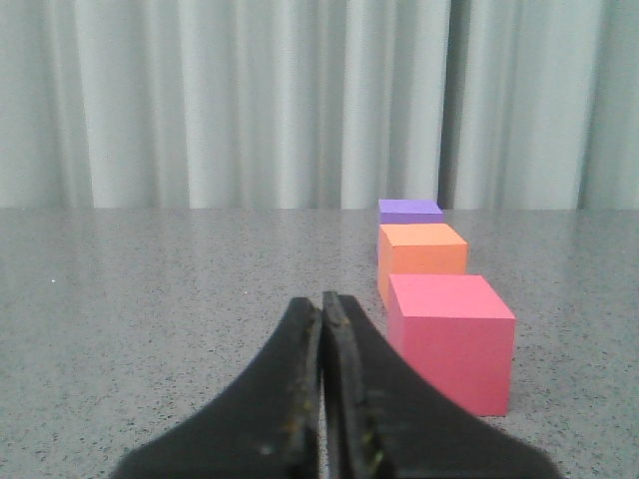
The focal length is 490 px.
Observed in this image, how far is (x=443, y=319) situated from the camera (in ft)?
0.856

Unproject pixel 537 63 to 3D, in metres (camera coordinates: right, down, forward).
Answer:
(0.312, -0.221, 0.709)

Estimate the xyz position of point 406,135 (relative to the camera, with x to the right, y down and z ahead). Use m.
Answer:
(0.129, -0.122, 0.730)

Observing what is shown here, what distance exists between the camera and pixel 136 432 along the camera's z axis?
0.262 m

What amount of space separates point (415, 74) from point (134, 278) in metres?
0.472

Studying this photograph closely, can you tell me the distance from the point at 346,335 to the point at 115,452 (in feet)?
0.683

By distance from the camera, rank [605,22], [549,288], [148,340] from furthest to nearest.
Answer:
[605,22]
[549,288]
[148,340]

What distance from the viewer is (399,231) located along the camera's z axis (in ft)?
1.350

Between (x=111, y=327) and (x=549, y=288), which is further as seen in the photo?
(x=549, y=288)

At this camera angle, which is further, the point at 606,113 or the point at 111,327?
the point at 606,113

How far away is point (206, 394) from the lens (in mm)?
294

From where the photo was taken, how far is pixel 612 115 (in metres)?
0.741

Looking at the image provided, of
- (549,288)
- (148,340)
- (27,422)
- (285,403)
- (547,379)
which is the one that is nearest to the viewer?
(285,403)

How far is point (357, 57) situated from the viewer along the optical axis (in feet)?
2.234

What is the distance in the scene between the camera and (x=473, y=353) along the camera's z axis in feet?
0.871

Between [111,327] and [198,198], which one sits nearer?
[111,327]

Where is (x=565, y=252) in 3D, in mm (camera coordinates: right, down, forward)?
(268, 39, 540)

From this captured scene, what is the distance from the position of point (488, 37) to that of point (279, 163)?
1.121 ft

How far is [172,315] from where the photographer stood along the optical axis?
15.54 inches

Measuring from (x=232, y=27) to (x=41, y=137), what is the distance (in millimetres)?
323

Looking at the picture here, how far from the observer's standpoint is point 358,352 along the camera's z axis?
0.291 feet

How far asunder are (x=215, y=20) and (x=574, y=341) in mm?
589

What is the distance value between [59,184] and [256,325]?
528 millimetres
